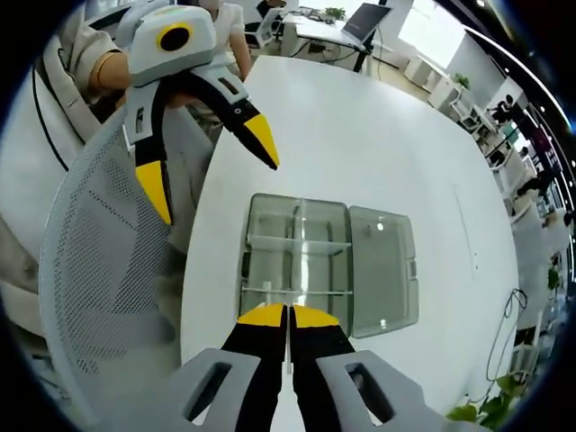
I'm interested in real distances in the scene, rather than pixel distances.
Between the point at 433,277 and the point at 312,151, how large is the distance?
1.050ft

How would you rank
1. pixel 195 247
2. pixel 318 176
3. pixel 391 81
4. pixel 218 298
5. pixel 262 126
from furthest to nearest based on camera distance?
1. pixel 391 81
2. pixel 318 176
3. pixel 195 247
4. pixel 218 298
5. pixel 262 126

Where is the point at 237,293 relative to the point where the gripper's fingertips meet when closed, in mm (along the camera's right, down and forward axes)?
(-67, 29, 90)

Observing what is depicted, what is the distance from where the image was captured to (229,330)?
19.5 cm

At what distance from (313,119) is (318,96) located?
0.11 meters

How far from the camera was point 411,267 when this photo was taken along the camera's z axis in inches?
9.04

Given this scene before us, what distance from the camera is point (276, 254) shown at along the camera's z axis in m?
0.24

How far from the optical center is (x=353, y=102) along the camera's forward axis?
0.42 meters

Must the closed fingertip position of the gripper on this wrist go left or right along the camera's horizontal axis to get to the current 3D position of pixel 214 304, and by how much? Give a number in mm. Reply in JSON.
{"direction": "left", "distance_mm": 95}

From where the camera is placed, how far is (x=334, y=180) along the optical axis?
0.30m

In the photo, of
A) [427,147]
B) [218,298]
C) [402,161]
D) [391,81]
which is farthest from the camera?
[391,81]

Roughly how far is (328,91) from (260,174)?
351 millimetres

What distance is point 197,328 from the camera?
189mm

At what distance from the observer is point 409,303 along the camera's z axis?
209 millimetres

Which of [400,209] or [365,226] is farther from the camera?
[400,209]

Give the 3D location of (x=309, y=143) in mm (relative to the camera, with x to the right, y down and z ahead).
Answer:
(38, -140, 327)

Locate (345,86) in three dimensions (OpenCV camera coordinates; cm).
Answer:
(17.3, -40.8, 45.9)

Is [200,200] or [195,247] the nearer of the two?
[195,247]

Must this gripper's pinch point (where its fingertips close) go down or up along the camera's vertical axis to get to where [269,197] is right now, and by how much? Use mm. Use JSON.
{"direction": "up", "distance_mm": 88}

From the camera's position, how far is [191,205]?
0.27m

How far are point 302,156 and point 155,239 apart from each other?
0.27m

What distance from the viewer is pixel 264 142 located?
0.484 ft

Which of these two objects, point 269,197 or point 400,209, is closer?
point 269,197

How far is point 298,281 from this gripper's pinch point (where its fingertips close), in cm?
10.7

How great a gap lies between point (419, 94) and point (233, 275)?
173.78 inches

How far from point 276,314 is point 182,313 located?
17.7 cm

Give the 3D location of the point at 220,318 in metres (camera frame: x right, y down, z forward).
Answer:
(-0.084, 0.120, 0.200)
